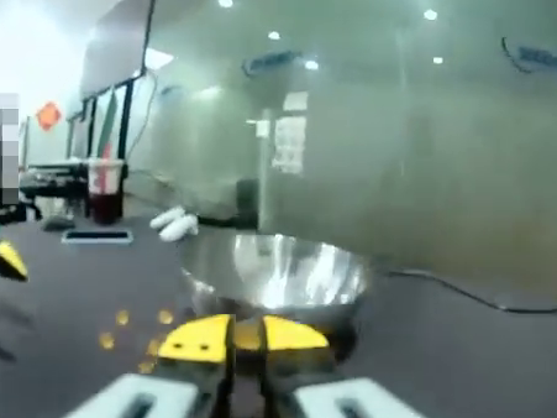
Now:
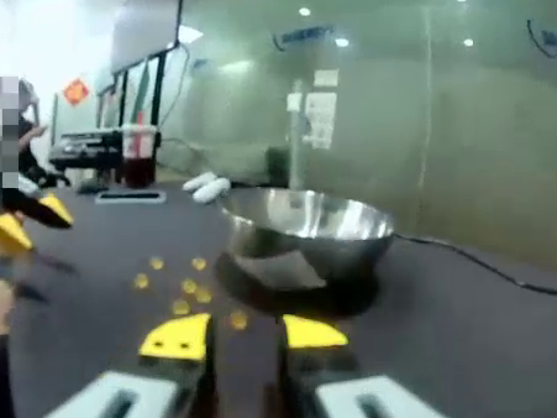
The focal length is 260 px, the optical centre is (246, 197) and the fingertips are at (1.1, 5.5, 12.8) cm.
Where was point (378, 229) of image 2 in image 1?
[352, 278]
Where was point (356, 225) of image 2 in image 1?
[328, 274]
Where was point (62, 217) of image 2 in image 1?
[18, 269]
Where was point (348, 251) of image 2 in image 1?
[321, 311]
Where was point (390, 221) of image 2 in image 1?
[369, 265]
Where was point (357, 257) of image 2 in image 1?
[331, 316]
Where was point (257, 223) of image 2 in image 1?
[219, 289]
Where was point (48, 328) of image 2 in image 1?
[19, 378]
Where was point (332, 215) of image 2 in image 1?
[303, 262]
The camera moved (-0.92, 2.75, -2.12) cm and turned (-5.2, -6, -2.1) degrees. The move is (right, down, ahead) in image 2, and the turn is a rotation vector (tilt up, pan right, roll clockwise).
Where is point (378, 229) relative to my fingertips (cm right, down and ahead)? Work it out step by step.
Match in image 1: (352, 278)
Lens distortion: too large to triangulate
Depth ≈ 26.9 cm
Right of the camera ≈ 15.1 cm
Down from the camera ≈ 3.6 cm
Offset = (right, down, depth) - fingertips = (15.1, 3.6, 26.9) - (1.1, 5.5, 12.8) = (14.0, -1.9, 14.1) cm
If I closed now, would that point be between the fingertips? no
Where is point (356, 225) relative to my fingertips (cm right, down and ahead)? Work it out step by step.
Match in image 1: (328, 274)
Lens distortion: too large to triangulate
Depth ≈ 30.3 cm
Right of the camera ≈ 13.7 cm
Down from the camera ≈ 3.5 cm
Offset = (right, down, depth) - fingertips = (13.7, 3.5, 30.3) - (1.1, 5.5, 12.8) = (12.6, -2.0, 17.5) cm
If I closed now, would that point be between the fingertips? no
